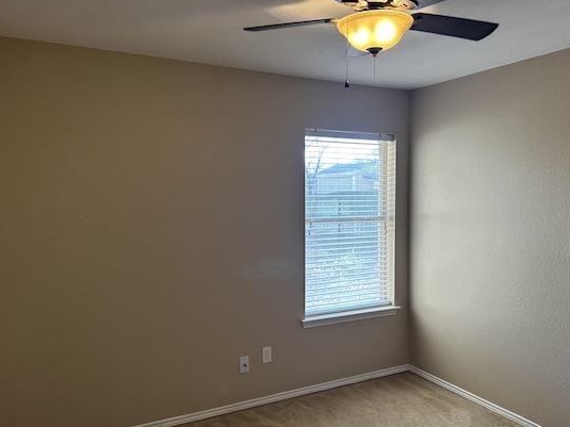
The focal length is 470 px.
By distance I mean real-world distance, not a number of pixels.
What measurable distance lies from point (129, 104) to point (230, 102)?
658 millimetres

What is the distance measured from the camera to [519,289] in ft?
9.86

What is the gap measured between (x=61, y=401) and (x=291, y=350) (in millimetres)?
1521

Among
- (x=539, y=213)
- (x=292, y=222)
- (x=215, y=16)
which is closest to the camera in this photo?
(x=215, y=16)

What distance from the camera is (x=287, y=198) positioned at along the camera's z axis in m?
3.42

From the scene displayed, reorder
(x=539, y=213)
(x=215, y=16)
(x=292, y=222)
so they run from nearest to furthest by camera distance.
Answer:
(x=215, y=16), (x=539, y=213), (x=292, y=222)

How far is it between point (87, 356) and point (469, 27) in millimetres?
2694

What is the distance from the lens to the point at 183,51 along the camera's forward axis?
2.85 meters

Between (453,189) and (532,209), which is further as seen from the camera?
(453,189)

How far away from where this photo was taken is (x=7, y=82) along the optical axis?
2.64 m

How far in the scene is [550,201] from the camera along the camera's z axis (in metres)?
2.81

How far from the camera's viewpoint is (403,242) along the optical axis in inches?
155

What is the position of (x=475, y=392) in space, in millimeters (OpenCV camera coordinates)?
(1389, 1303, 3351)

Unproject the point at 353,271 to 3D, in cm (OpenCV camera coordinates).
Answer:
(55, 47, 377)

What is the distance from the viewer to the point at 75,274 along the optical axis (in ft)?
9.25

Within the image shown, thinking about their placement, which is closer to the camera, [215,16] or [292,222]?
[215,16]

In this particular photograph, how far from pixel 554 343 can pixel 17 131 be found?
338cm

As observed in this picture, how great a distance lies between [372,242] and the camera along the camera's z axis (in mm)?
3852

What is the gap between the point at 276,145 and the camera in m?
3.37

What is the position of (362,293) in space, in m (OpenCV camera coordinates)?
(0.64, 0.66, 3.81)

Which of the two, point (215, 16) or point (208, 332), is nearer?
point (215, 16)

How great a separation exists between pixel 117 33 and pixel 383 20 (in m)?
1.58

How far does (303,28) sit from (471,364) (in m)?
2.62
